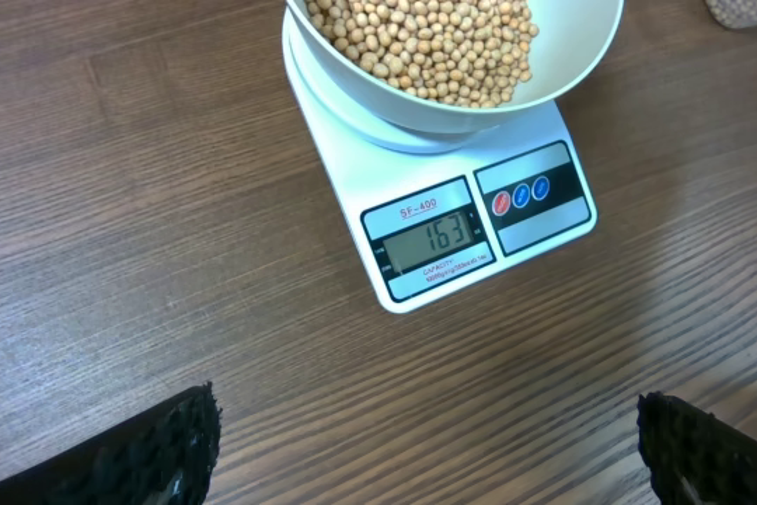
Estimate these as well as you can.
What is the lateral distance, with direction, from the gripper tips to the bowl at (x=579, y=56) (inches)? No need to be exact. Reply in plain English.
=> Compared with the fingertips, the bowl at (x=579, y=56) sits off to the side by 3 in to the right.
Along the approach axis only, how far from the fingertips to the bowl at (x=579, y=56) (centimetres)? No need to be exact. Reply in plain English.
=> For the fingertips to be even with the bowl at (x=579, y=56), the arm must advance 17 cm.
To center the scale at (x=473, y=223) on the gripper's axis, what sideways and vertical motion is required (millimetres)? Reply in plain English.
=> To center the scale at (x=473, y=223) on the tool axis, the gripper moves 20 mm to the right and 31 mm down.
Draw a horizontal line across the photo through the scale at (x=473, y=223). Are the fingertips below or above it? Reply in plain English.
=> The fingertips appear below the scale at (x=473, y=223) in the photo.
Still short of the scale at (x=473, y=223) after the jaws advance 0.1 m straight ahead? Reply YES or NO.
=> YES.
